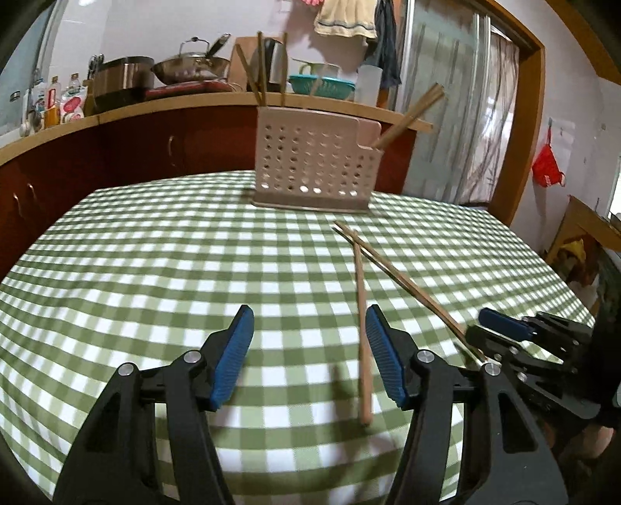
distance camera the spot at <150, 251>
About 223mm from the camera.
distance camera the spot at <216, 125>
About 589mm from the camera.
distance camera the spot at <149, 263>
About 207mm from the camera.
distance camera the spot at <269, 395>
About 126mm from the camera.
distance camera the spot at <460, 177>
About 1468mm from the camera.
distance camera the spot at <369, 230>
About 327mm from the camera.
